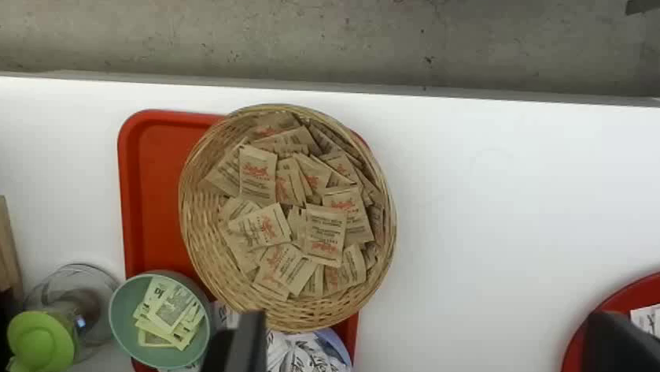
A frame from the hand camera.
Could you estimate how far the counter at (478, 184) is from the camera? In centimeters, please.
roughly 60.2 centimeters
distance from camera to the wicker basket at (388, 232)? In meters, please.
roughly 0.557 meters
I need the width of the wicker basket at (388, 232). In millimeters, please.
roughly 233 millimeters
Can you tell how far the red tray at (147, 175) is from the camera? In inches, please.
roughly 26.5 inches
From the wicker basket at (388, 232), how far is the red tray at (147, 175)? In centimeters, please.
roughly 29.9 centimeters
